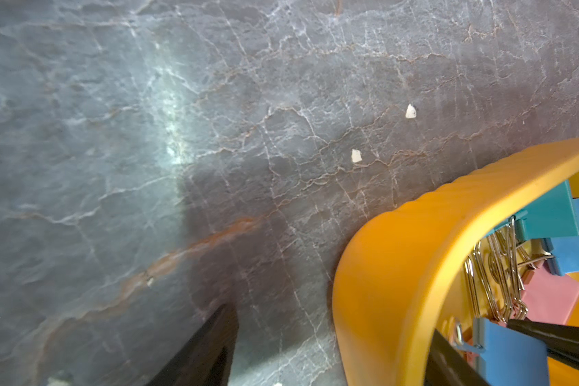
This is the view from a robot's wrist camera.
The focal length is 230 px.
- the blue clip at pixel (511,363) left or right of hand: Right
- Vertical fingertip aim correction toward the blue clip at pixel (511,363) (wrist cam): Down
